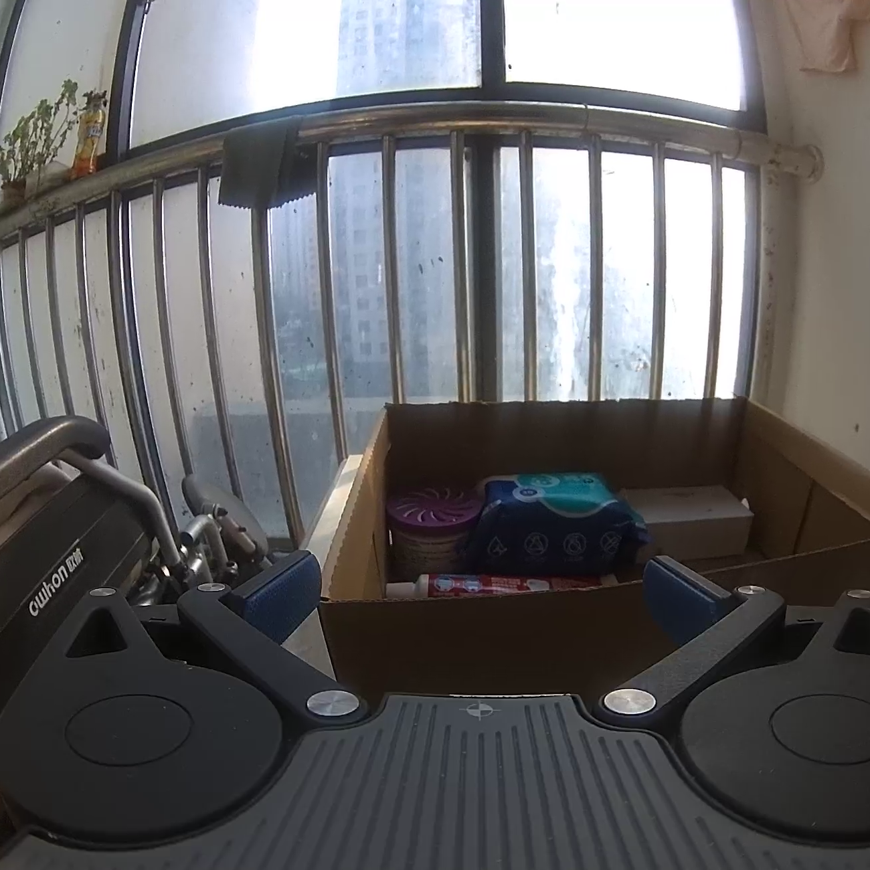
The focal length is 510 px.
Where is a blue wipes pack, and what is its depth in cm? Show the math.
Location: (541, 524)
Edges: (476, 526), (644, 522)
Size in pixels = √((644 - 476)² + (526 - 522)²) = 168 px
Actual size ≈ 12.0 cm
Distance from the camera = focal length × actual size / size in pixels = 510 × 12.0 / 168 = 36.4 cm
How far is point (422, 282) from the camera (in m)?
0.906
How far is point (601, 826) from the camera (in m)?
0.040
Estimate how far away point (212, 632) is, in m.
0.075
